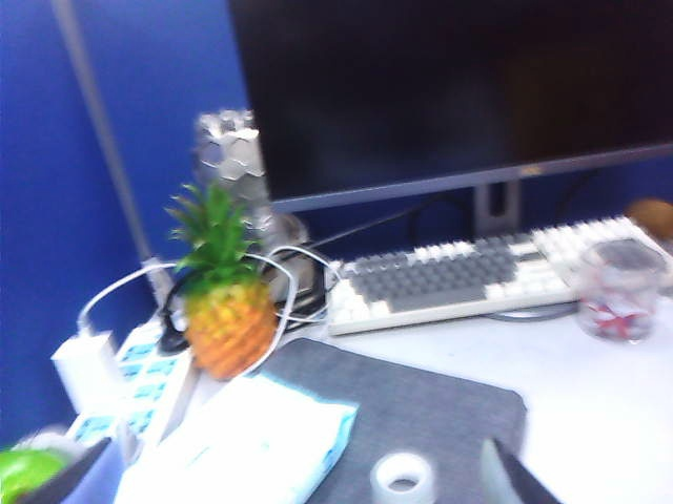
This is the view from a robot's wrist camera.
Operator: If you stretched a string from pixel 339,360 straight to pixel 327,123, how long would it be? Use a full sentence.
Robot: Pixel 327,123 lies at a distance from pixel 339,360 of about 26.0 centimetres.
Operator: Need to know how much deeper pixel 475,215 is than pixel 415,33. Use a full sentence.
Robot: The distance from the camera to pixel 475,215 exceeds that to pixel 415,33 by 18.3 centimetres.
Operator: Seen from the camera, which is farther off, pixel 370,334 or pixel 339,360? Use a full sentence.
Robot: Of pixel 370,334 and pixel 339,360, the more distant from the viewpoint is pixel 370,334.
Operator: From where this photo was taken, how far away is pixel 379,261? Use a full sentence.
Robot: From where the picture was taken, pixel 379,261 is about 66.2 centimetres away.
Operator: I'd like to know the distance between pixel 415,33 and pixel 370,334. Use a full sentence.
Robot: In the real scene, pixel 415,33 and pixel 370,334 are separated by 34.8 centimetres, point to point.
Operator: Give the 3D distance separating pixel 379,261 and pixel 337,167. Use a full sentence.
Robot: The segment joining pixel 379,261 and pixel 337,167 has a length of 17.1 centimetres.
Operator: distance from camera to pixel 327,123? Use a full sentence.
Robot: The distance between the lens and pixel 327,123 is 52.4 centimetres.
